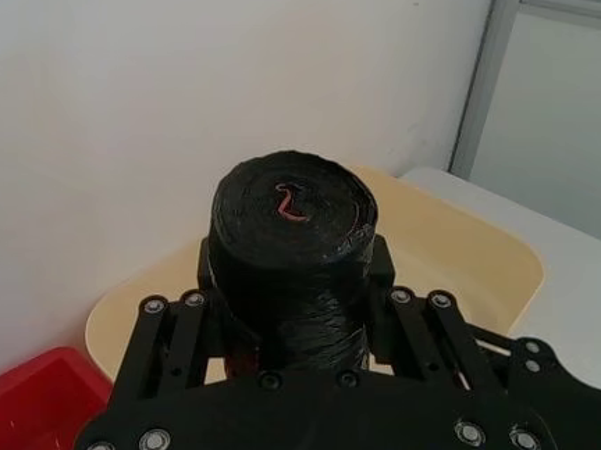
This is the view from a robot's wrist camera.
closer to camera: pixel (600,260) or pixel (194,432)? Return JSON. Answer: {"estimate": "pixel (194,432)"}
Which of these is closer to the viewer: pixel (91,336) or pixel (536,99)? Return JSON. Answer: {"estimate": "pixel (91,336)"}
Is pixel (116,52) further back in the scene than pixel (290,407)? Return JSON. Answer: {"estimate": true}
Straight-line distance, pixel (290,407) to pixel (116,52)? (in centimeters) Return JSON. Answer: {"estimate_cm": 31.3}
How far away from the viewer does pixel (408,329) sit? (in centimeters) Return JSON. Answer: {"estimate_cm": 14.9}
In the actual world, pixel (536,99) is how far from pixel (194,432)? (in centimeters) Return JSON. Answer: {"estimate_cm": 90.2}
